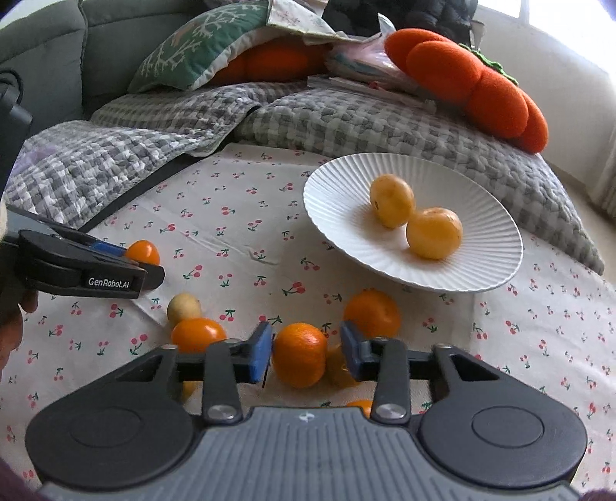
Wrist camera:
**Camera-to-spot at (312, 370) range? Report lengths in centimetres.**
13

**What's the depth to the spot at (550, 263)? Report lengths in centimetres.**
25

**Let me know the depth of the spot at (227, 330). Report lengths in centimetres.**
19

